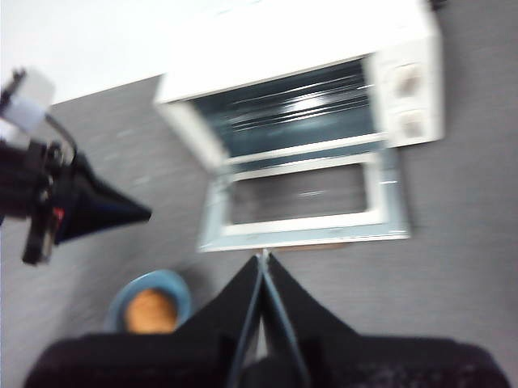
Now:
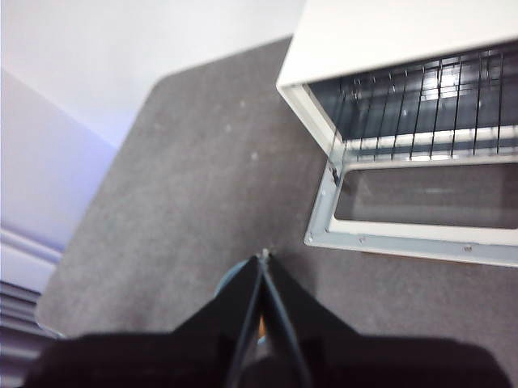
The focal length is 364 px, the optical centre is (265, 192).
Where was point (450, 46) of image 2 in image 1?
[301, 65]
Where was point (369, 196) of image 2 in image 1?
[255, 201]
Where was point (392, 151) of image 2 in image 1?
[271, 161]
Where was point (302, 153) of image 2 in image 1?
[189, 172]
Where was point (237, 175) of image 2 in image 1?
hidden
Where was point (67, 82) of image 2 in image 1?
out of view
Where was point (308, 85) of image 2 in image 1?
[192, 101]
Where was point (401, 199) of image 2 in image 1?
[281, 201]
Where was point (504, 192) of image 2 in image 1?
[357, 185]
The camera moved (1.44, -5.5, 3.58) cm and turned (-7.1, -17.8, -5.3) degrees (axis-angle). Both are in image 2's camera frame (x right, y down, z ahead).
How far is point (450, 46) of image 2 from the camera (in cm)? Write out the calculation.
In image 1: (301, 65)
Lens distortion: small
With the camera's turn undone = (301, 65) rotated by (7.1, 17.8, 5.3) degrees = (445, 7)
Disparity in y = 7 - 46 = -39 px
Pixels from centre = 7 - 192 = -185 px
Depth = (focal length * move down - pixels from centre * move ahead) / disparity = (364 * (-5.5) - (-185) * 3.58) / (-39) = (-2002 - (-662.3)) / (-39) = -1339.7 / (-39) = 34.4 cm
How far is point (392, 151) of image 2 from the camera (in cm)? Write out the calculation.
In image 1: (271, 161)
Lens distortion: small
With the camera's turn undone = (271, 161) rotated by (7.1, 17.8, 5.3) degrees = (395, 118)
Disparity in y = 118 - 151 = -33 px
Pixels from centre = 118 - 192 = -74 px
Depth = (focal length * move down - pixels from centre * move ahead) / disparity = (364 * (-5.5) - (-74) * 3.58) / (-33) = (-2002 - (-264.92)) / (-33) = -1737.08 / (-33) = 52.6 cm
